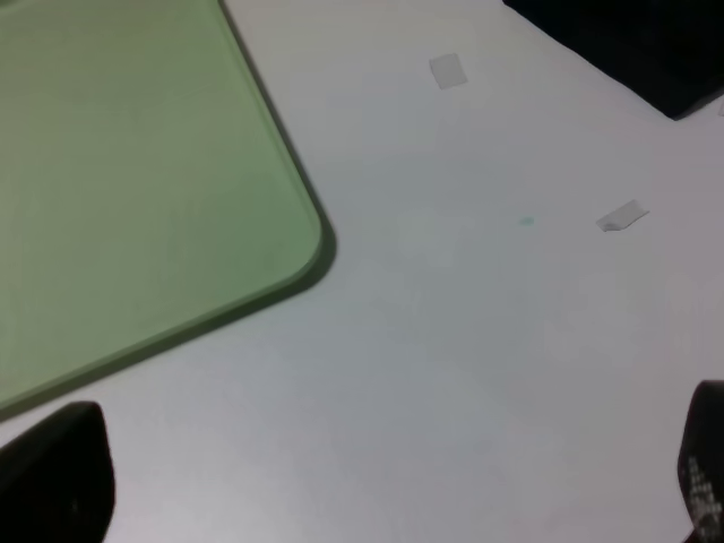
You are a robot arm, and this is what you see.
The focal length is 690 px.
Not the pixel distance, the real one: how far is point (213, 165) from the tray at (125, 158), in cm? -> ~6.6 centimeters.
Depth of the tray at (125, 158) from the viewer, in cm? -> ~48.2 centimeters.
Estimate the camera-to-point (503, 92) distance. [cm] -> ~46.4 centimeters.
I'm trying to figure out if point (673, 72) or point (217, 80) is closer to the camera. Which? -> Point (673, 72).
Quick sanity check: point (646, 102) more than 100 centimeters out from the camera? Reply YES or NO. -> NO.
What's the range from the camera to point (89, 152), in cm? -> ~48.9 centimeters.
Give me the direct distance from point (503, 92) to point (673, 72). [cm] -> ~10.5 centimeters.
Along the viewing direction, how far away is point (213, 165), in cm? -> ~46.8 centimeters.
